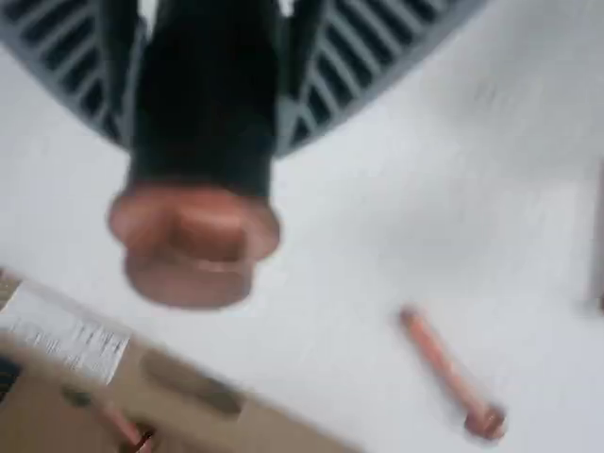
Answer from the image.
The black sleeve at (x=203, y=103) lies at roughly 10 centimeters from the camera.
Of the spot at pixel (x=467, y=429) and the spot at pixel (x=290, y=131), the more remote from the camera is the spot at pixel (x=467, y=429).
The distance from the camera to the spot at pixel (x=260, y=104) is 11 centimeters.
